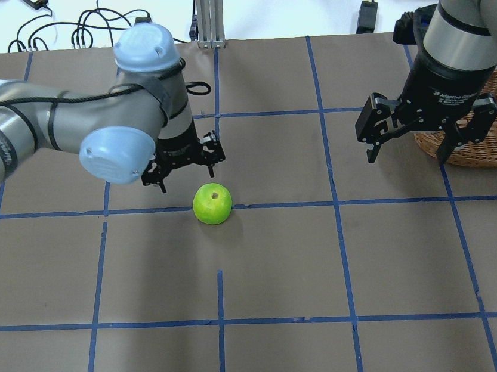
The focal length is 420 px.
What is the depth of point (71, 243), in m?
0.869
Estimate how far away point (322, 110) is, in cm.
97.4
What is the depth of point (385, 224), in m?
0.847
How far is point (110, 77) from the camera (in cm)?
104.6
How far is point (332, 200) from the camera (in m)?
0.873
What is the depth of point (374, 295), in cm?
79.1
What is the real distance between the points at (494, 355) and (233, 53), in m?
0.855
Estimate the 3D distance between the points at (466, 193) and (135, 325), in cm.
72.6
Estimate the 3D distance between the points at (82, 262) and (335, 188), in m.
0.550
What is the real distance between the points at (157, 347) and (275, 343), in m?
0.218
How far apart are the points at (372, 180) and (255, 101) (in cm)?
32.6
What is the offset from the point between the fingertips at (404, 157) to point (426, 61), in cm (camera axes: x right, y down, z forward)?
-4.0, -8.2, -13.5
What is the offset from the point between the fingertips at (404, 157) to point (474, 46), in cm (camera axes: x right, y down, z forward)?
-2.5, -7.5, -18.9
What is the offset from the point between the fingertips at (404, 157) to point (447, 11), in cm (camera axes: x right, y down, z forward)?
-5.1, -10.6, -19.1
